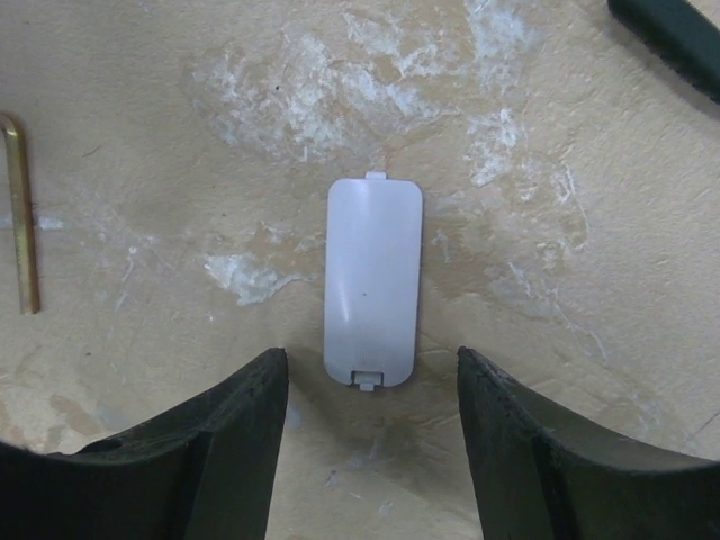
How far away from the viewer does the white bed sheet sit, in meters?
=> not in view
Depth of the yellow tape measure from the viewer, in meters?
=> not found
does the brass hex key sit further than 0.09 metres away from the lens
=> yes
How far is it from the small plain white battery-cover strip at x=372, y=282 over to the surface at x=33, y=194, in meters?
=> 0.108 metres
